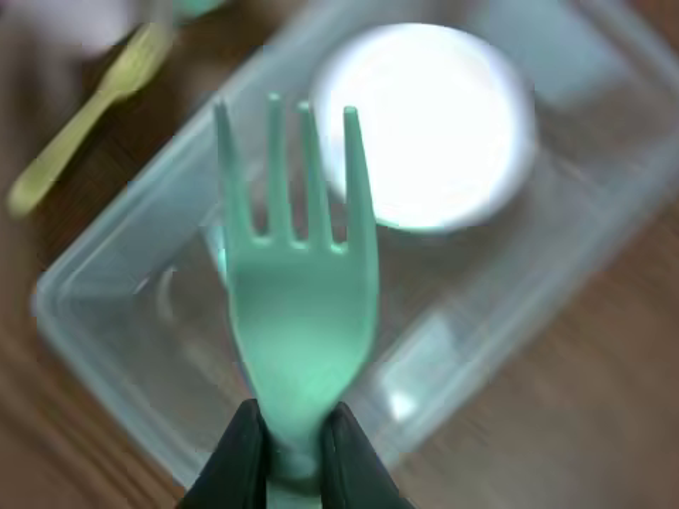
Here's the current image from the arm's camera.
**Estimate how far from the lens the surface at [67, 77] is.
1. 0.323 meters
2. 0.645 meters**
1

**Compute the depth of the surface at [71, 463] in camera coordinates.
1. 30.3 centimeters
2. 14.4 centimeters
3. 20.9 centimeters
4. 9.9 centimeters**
1

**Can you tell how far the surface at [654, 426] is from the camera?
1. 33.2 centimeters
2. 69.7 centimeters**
1

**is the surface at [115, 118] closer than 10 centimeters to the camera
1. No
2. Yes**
1

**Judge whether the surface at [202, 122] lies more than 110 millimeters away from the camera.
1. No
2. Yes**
2

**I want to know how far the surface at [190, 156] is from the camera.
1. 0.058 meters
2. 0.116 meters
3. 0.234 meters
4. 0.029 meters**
3

